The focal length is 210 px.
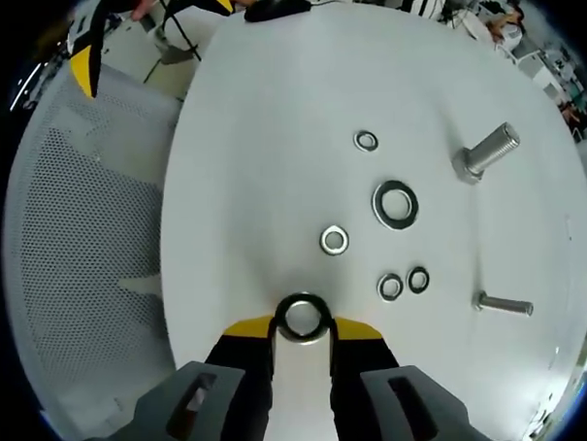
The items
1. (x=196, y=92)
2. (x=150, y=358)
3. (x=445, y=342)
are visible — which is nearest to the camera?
(x=445, y=342)

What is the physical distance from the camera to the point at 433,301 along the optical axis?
4.46 inches

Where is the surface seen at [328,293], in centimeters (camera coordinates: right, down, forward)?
(2.2, 4.6, 12.3)

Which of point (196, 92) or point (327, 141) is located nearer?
point (327, 141)

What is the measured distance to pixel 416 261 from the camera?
12.1cm

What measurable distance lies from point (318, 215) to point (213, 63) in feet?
0.743

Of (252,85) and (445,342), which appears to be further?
(252,85)

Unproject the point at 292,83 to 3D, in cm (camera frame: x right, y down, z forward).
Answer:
(-0.1, -12.7, 16.1)

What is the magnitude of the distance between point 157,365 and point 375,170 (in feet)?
0.831

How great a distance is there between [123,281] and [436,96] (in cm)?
35.1

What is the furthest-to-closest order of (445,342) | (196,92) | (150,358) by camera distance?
(196,92)
(150,358)
(445,342)

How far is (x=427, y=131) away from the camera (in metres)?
0.139

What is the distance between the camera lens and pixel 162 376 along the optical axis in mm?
124

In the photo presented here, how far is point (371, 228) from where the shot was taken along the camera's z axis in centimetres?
12.9

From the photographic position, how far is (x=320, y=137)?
14.6cm

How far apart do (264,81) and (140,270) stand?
0.692 feet

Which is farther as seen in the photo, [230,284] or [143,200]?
[143,200]

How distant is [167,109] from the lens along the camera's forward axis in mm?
172

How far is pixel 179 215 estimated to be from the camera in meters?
0.146

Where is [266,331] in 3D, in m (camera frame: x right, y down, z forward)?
(-0.012, 0.050, 0.083)

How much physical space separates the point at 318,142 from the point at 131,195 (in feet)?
0.572

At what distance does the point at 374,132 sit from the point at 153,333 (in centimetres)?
25.8

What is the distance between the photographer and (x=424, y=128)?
0.140 m
